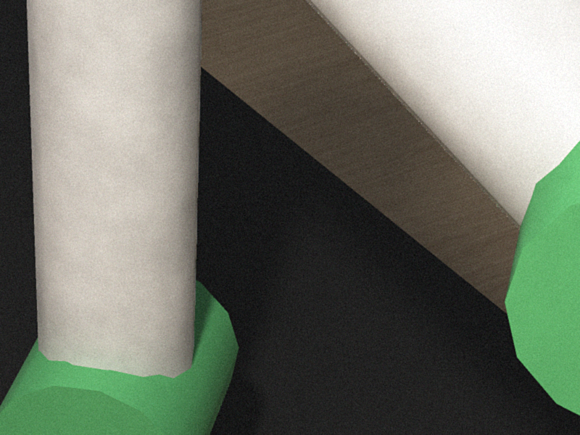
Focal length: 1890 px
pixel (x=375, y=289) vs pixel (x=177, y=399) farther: pixel (x=375, y=289)
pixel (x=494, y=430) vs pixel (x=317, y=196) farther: pixel (x=317, y=196)
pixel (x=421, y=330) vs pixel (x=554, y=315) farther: pixel (x=421, y=330)
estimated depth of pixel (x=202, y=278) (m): 1.30
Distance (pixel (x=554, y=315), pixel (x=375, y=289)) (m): 0.64
